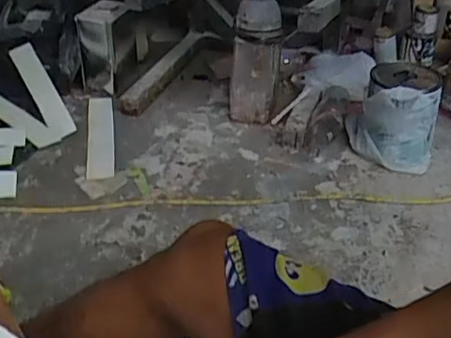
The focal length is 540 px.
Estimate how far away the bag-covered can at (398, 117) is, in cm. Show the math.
Opposite edges: (398, 61), (398, 172)
Real size ≈ 26.4 cm
Size in pixels = 172 - 61 = 111 px
Distance = focal length · real size / size in pixels = 540 · 26.4 / 111 = 128.4 cm
